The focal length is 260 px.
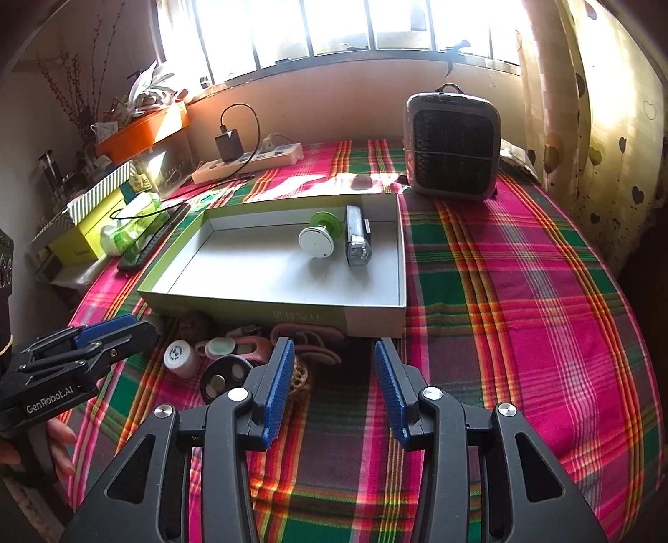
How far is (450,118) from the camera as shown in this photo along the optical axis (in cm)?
21.5

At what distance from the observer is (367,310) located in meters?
0.152

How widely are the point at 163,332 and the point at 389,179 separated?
34.3cm

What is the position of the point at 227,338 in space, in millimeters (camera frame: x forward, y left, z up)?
(166, 73, -41)

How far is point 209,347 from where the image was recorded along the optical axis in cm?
16.3

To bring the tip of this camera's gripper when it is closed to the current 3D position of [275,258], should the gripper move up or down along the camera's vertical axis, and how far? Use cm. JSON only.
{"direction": "up", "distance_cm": 5.8}

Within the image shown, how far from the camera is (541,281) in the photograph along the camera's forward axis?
18.0 centimetres

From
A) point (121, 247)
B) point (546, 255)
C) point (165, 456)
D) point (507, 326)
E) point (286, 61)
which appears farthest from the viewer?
point (286, 61)

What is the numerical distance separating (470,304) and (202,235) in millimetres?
305

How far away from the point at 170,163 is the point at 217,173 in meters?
0.197

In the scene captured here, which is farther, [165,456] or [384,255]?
[384,255]

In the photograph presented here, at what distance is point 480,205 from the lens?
0.273 meters

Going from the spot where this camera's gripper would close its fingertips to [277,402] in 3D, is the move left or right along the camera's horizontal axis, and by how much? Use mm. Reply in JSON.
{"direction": "left", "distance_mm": 20}

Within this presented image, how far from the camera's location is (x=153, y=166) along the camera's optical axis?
0.474 m

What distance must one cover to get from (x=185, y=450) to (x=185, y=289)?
0.701ft

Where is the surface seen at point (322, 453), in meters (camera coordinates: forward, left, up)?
(0.125, 0.006, -0.101)

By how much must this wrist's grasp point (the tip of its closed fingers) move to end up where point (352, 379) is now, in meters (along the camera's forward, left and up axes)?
(0.028, -0.012, -0.027)

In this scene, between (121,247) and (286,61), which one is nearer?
(121,247)

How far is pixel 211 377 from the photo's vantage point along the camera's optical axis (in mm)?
149

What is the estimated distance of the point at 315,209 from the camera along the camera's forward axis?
0.887 feet

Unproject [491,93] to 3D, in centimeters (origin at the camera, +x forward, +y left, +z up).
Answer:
(37.6, -35.5, 41.6)

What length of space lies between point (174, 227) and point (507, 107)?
72.8 cm

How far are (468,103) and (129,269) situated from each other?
0.483 metres

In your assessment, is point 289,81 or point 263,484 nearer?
point 263,484

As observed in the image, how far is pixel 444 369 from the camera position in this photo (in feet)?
0.493

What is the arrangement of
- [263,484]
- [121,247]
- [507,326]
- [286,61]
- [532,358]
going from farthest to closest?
1. [286,61]
2. [121,247]
3. [507,326]
4. [532,358]
5. [263,484]

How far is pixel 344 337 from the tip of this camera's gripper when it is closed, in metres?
0.048
